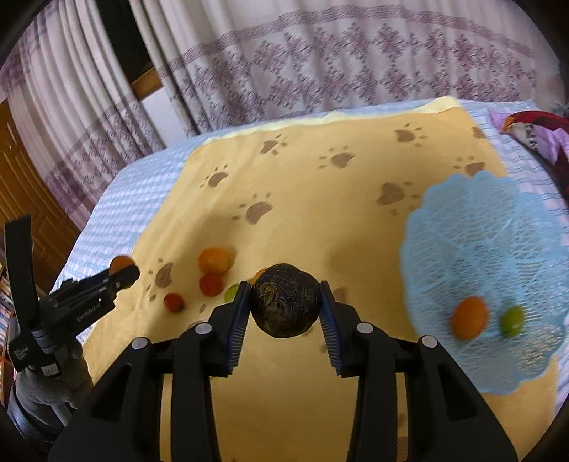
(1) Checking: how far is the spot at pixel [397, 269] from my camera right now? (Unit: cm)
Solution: About 19.7 centimetres.
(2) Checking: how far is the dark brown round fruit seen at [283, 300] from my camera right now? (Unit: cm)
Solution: About 10.2 centimetres.
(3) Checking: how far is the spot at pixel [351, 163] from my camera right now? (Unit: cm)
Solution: About 32.1 centimetres.
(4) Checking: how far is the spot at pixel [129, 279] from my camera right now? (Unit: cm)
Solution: About 18.4 centimetres.
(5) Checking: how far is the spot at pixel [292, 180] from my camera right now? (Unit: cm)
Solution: About 33.8 centimetres.
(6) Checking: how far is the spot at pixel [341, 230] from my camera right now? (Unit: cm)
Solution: About 25.2 centimetres.
